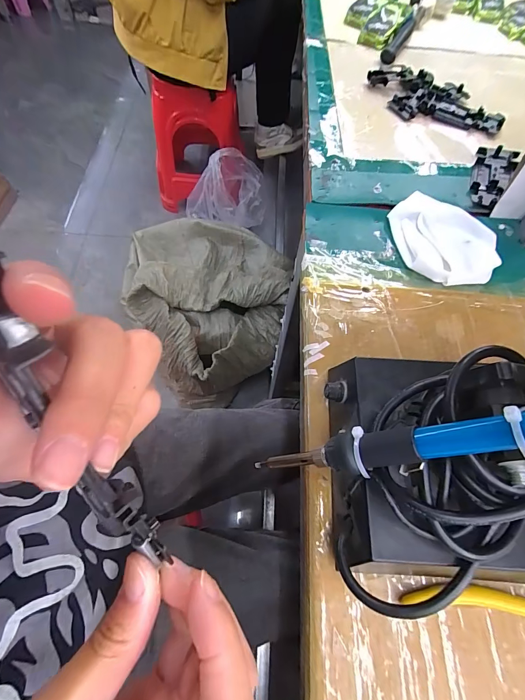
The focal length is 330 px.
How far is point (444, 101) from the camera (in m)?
0.466
